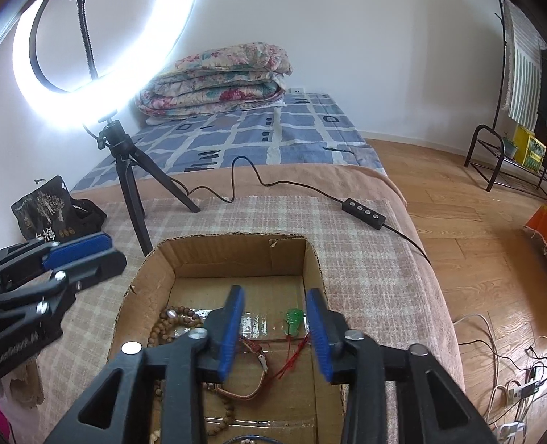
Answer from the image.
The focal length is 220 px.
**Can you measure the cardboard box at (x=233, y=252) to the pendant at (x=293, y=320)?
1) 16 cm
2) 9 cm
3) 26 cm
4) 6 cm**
2

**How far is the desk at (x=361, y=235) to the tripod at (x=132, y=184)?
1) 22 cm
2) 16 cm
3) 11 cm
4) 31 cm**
4

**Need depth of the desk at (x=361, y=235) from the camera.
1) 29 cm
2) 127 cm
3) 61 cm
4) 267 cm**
1

